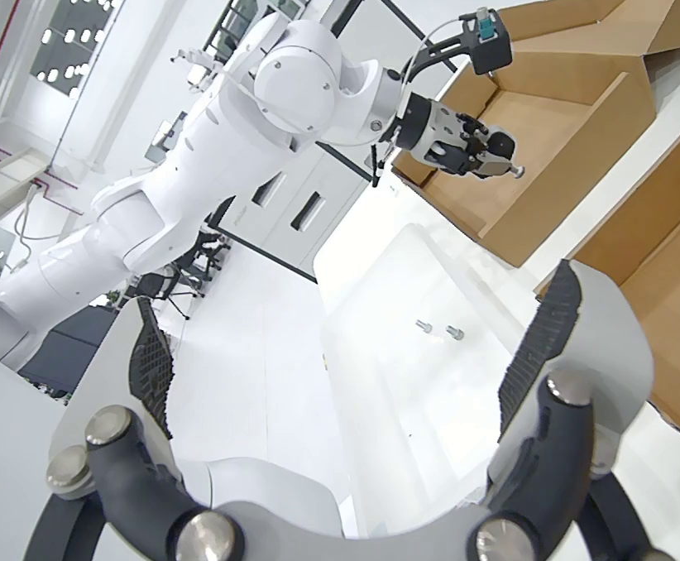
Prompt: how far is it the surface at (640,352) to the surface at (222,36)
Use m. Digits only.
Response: 5.785

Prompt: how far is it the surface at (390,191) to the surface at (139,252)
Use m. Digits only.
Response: 0.482

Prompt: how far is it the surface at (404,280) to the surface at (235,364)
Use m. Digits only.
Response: 2.828

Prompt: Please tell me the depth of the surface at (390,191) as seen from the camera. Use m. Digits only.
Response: 0.792

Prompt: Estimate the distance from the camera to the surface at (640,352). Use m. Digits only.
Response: 0.073

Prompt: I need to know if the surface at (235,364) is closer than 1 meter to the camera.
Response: No.

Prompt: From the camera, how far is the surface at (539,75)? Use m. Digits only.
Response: 0.509

